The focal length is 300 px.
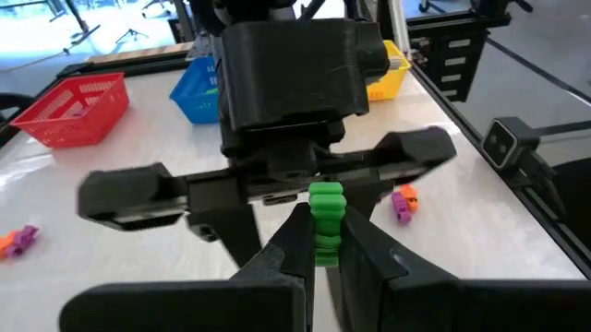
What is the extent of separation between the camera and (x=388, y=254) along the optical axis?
69mm

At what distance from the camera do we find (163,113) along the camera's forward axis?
0.537 m

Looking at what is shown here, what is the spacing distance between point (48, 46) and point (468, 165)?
16.119ft

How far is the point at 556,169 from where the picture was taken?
0.309 m

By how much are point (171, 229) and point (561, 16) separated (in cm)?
432.4

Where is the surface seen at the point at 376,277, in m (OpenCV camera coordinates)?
(0.016, 0.022, 0.062)

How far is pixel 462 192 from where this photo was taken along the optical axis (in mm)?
343

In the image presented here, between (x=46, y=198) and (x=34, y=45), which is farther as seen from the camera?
(x=34, y=45)

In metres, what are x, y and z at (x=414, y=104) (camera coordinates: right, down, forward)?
(0.186, -0.104, 0.478)

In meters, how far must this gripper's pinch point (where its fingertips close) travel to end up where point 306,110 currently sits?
0.042

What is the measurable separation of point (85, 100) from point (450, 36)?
78.5 centimetres

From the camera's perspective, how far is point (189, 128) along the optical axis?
0.492 m

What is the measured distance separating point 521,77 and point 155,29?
146.65 inches

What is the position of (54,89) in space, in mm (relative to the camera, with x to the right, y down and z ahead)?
(-430, -140, 520)

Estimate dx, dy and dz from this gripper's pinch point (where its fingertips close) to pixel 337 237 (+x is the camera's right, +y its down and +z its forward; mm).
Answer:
(2, 3, -15)

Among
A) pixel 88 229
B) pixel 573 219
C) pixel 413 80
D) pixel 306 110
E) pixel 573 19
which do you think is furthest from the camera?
pixel 573 19

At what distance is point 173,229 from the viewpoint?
0.343 meters

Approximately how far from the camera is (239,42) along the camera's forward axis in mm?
109

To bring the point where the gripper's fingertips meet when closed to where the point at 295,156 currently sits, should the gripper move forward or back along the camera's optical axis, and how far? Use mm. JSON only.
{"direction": "forward", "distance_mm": 37}

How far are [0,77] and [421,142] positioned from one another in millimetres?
4373

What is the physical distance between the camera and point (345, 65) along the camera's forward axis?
0.117 meters

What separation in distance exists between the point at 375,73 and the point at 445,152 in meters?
0.073

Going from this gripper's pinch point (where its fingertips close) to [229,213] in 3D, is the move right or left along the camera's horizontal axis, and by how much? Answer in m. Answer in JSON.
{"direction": "left", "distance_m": 0.044}

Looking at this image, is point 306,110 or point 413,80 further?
point 413,80

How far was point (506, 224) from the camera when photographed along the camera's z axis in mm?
307

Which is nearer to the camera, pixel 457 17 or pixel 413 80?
pixel 413 80

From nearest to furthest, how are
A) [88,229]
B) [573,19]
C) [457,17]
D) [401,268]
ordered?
1. [401,268]
2. [88,229]
3. [457,17]
4. [573,19]
